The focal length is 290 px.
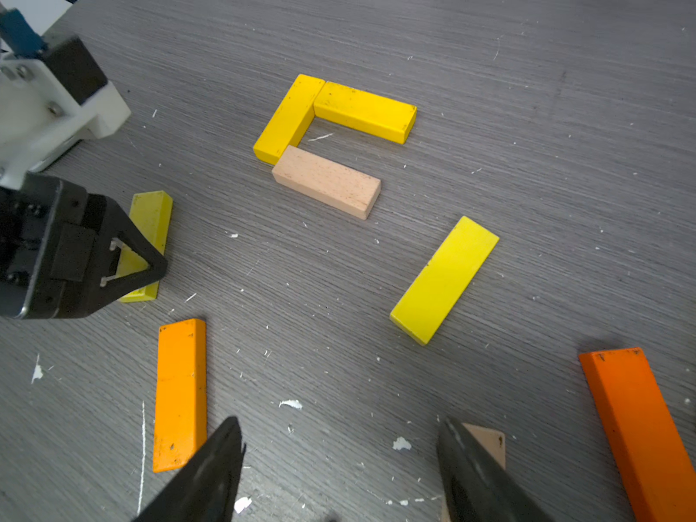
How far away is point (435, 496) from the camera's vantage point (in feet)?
0.560

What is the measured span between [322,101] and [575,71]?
0.229 metres

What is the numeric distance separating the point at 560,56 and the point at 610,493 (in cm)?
32.1

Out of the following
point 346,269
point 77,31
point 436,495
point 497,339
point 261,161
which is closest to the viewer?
point 436,495

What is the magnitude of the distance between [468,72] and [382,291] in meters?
0.219

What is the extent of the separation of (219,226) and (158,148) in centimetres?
12.0

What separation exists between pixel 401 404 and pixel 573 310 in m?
0.129

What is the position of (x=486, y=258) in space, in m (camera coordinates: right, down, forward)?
(0.102, -0.002, 0.215)

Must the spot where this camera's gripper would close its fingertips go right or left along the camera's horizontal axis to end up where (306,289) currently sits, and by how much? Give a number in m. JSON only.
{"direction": "left", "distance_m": 0.033}

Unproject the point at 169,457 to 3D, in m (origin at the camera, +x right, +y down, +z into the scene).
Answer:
(-0.112, 0.116, 0.182)

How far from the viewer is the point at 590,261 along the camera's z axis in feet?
0.675

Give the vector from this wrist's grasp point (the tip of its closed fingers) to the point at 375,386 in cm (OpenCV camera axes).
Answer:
(1.8, 2.7, 10.0)

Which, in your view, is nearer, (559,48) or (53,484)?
(53,484)

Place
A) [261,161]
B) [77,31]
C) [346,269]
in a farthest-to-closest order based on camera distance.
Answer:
[77,31]
[261,161]
[346,269]

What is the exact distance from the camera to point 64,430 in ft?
0.694

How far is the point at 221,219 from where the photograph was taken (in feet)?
0.842

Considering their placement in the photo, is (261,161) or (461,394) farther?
(261,161)

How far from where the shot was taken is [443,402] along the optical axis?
0.613 ft

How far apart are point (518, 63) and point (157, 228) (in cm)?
35.5

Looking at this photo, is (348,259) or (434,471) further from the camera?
(348,259)

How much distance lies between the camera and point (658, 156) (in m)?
0.227

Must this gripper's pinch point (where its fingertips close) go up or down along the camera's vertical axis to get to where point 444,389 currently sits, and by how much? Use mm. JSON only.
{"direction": "down", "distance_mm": 27}

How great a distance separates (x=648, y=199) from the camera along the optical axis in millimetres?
216

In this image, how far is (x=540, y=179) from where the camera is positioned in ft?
0.762

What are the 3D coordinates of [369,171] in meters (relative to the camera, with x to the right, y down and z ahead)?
(0.018, -0.073, 0.255)

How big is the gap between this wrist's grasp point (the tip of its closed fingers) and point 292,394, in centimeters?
11.7

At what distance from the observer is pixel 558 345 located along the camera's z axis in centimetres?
19.0
